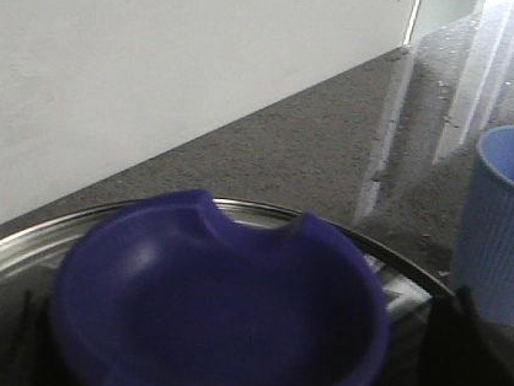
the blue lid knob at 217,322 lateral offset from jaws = Left by 0.7 cm
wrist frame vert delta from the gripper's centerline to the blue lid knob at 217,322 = Up by 0.4 cm
